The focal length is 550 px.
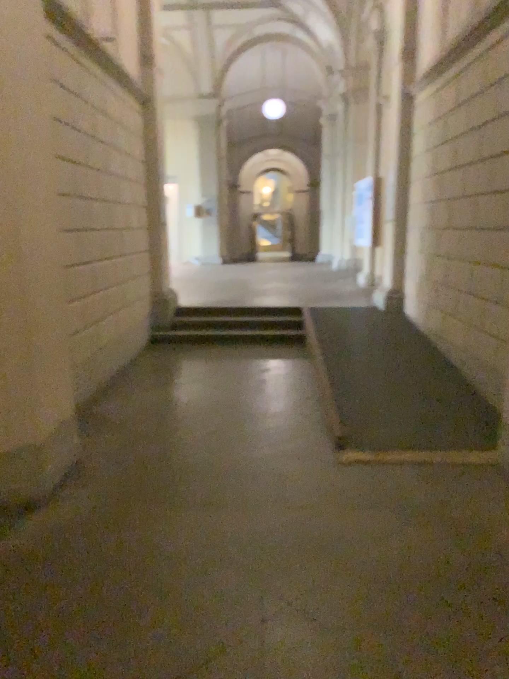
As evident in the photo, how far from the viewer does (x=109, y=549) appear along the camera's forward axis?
8.63ft

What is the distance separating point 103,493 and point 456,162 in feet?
13.0

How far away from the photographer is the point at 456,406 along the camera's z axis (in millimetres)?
4402

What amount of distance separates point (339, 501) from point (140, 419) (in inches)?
76.6

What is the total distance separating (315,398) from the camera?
486cm

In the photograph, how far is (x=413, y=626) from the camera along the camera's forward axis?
211 centimetres

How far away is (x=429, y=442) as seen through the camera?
3.82 metres

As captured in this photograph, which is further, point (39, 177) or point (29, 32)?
point (39, 177)

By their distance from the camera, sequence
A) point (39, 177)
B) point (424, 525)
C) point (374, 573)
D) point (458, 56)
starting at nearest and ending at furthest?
point (374, 573)
point (424, 525)
point (39, 177)
point (458, 56)

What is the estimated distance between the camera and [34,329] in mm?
3082

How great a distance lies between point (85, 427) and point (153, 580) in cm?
208

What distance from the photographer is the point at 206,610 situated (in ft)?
7.25

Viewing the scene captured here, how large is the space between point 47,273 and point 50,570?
5.43ft

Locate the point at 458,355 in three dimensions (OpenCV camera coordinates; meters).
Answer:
(1.81, 0.21, 4.90)

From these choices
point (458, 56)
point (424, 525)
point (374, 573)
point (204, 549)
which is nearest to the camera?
point (374, 573)

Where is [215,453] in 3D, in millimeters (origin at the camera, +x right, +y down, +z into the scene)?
(-262, 821, 3748)

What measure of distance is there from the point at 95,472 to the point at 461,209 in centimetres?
360

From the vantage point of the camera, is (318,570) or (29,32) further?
(29,32)

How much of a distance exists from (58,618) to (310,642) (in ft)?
3.20

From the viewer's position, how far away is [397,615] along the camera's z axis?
2.17m

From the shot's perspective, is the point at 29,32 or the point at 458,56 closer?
the point at 29,32

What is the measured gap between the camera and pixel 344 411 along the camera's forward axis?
439 cm

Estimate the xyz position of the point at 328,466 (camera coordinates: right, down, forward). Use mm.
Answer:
(479, 856, 3525)
